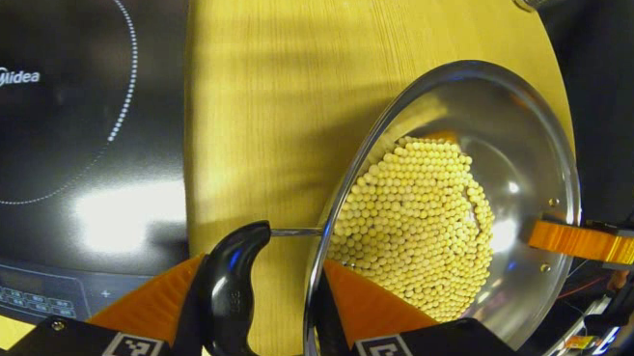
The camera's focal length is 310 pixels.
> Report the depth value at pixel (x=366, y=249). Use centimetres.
20.5 cm.
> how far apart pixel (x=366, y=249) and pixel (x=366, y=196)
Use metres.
0.041 m.
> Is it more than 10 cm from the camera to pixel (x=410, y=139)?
Yes.
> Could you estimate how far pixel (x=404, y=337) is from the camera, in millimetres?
79 mm.
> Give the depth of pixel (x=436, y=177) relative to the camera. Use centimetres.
22.5 cm.
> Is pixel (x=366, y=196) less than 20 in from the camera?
Yes.
